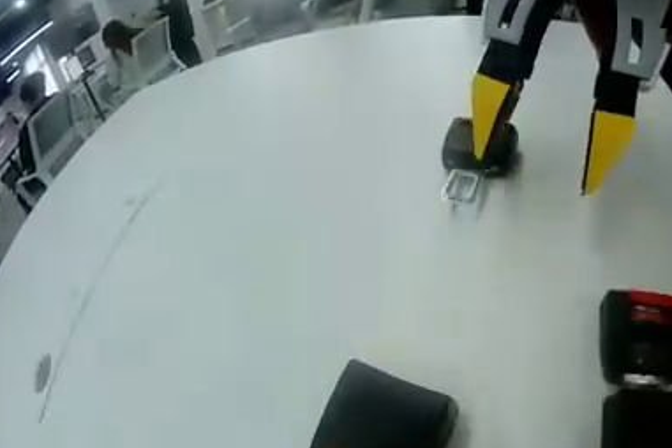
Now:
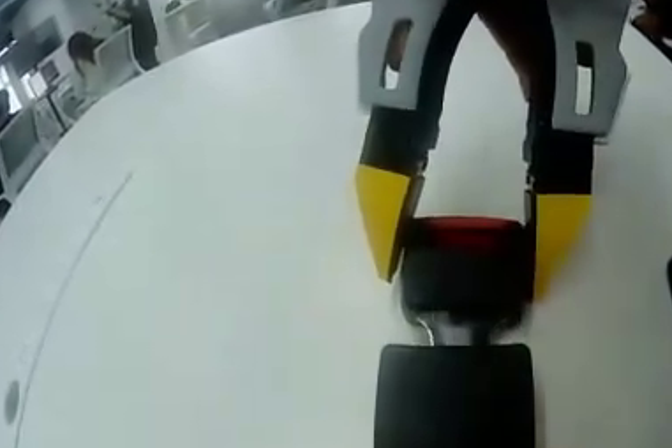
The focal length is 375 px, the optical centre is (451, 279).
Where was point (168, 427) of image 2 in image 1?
[185, 390]
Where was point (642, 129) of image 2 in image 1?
[627, 162]
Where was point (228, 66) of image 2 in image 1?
[261, 74]
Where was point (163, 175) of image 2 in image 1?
[196, 176]
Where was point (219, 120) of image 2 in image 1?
[249, 130]
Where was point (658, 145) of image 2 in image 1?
[639, 178]
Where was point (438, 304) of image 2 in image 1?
moved
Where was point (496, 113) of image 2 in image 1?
hidden
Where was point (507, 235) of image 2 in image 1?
moved
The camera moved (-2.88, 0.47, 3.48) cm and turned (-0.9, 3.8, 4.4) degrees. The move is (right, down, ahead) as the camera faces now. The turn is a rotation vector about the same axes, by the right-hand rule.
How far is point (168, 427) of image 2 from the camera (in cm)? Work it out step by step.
Same point in image 1: (185, 390)
Lens distortion: too large to triangulate
Estimated depth ≈ 13.3 cm
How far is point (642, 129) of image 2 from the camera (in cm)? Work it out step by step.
Same point in image 1: (627, 162)
Lens distortion: too large to triangulate
Estimated depth ≈ 24.3 cm
